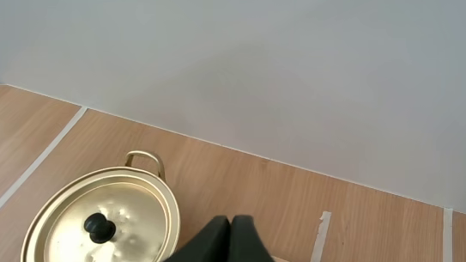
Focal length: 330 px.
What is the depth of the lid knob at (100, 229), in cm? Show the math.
True span ≈ 3.4 cm
Opposite edges: (88, 217), (110, 239)
Span in pixels = √((110 − 88)² + (239 − 217)²) = 31 px
Distance = focal length × true span ÷ span in pixels = 330 × 3.4 ÷ 31 = 36.2 cm
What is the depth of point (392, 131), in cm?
39.3
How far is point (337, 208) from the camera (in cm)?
47.5
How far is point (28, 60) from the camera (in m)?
0.534
